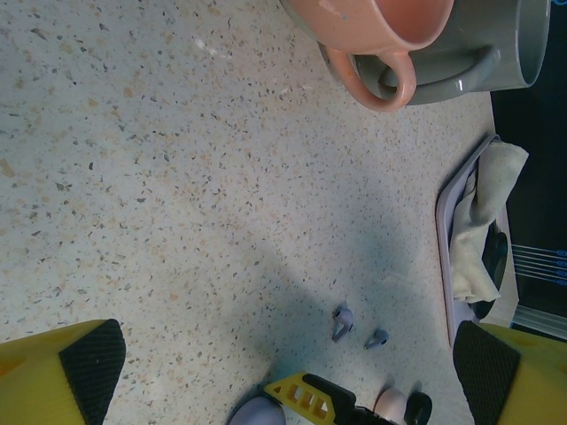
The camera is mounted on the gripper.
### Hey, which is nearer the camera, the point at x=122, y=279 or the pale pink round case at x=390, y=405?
the point at x=122, y=279

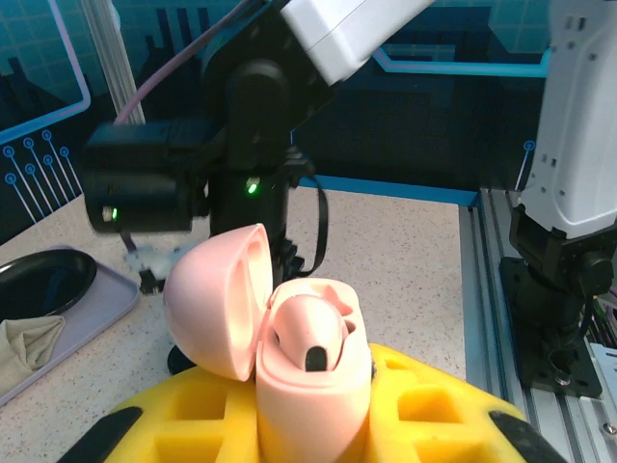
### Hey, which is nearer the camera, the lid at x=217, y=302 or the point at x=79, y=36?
the lid at x=217, y=302

